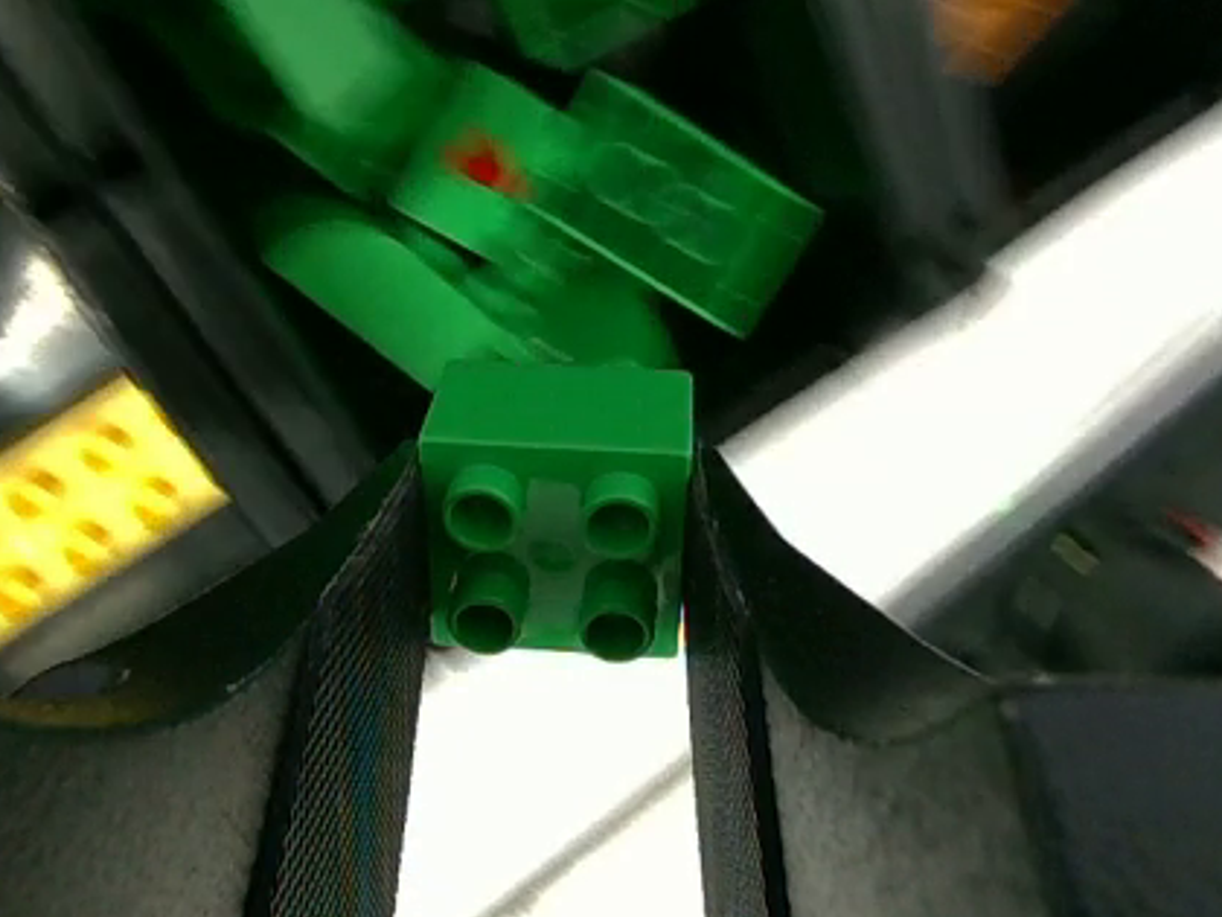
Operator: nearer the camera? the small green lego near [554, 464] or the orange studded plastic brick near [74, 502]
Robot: the small green lego
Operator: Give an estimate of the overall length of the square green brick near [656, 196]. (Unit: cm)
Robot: 5.0 centimeters
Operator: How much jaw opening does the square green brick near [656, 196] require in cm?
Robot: 3.1 centimeters
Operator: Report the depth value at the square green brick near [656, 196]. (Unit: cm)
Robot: 22.6 centimeters
